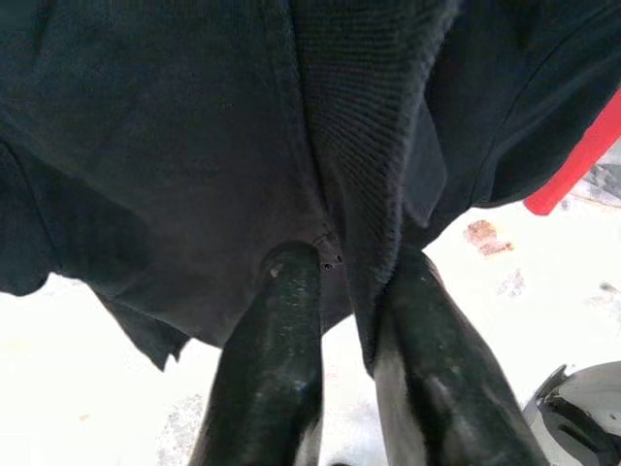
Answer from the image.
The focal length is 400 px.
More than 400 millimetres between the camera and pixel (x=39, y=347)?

yes

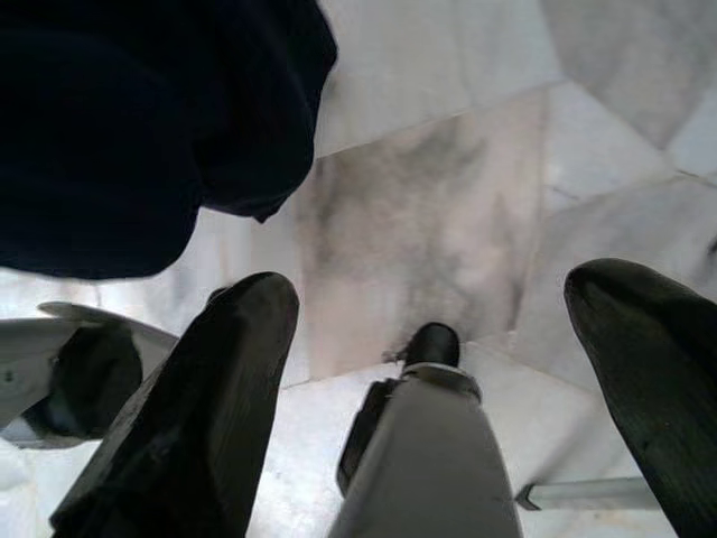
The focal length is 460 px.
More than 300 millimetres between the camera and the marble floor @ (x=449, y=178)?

yes

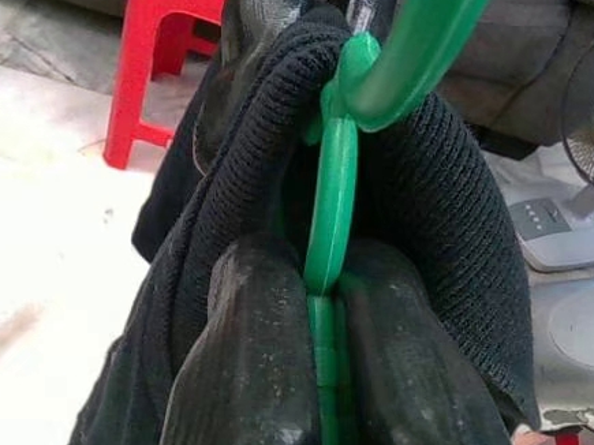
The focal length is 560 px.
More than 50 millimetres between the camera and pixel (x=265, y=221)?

yes

